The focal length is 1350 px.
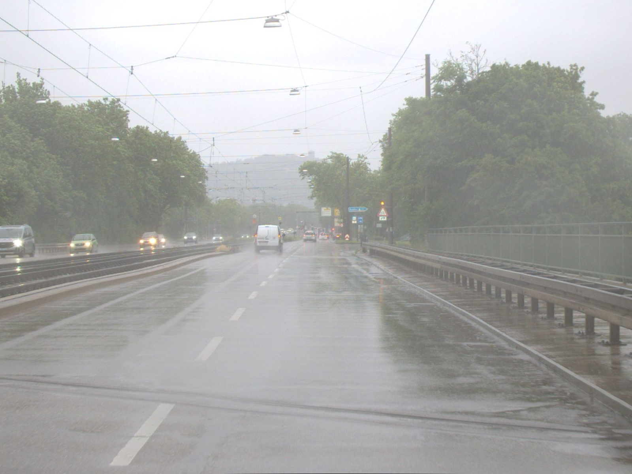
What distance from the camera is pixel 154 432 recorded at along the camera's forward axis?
997cm

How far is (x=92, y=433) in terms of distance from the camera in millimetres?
9769

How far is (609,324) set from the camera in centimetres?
1399

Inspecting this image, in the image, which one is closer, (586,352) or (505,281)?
(586,352)

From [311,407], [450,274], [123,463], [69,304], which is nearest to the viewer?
[123,463]

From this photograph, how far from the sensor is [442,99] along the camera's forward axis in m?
76.8

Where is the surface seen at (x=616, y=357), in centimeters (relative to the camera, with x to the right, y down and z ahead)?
(316, 126, 1422)

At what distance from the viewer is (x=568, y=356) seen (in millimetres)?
14254

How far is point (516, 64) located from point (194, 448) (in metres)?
69.0

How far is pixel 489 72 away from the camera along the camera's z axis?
7730 cm

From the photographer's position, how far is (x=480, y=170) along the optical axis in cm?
7457

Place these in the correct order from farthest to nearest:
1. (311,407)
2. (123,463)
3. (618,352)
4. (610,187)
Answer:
1. (610,187)
2. (618,352)
3. (311,407)
4. (123,463)

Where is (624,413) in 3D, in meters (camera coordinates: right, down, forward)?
(2.48, 1.41, 10.85)

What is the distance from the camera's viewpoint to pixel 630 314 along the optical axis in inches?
526

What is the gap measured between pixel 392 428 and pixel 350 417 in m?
0.56

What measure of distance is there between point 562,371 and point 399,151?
66.7 meters

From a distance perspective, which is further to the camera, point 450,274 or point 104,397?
point 450,274

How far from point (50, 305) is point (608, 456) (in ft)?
51.0

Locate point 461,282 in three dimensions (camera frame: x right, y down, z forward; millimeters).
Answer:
(3457, 1070, 32146)

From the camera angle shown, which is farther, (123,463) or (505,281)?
(505,281)

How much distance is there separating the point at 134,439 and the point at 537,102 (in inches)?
2638

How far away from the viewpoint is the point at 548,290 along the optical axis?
18.3m

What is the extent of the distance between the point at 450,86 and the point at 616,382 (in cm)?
6535
